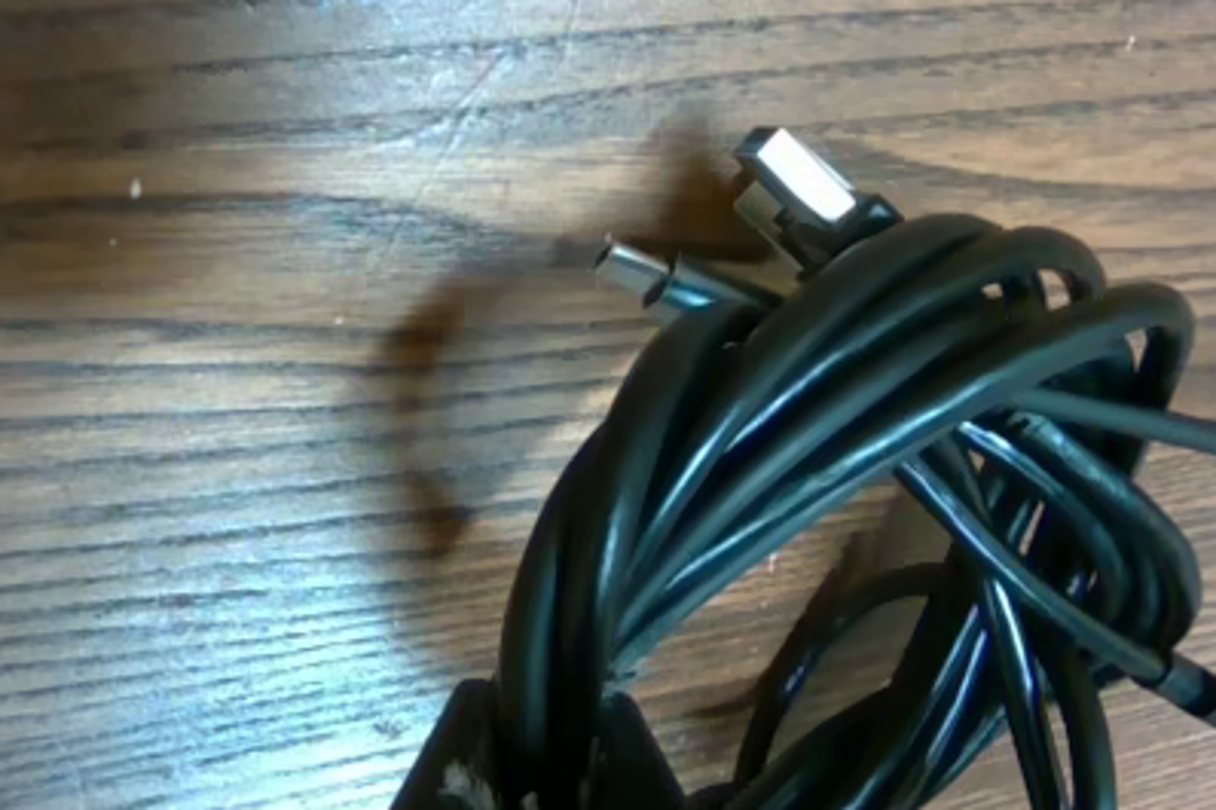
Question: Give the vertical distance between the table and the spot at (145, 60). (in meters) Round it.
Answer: 0.00

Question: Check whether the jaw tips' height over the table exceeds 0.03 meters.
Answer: Yes

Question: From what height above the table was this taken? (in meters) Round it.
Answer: 0.11

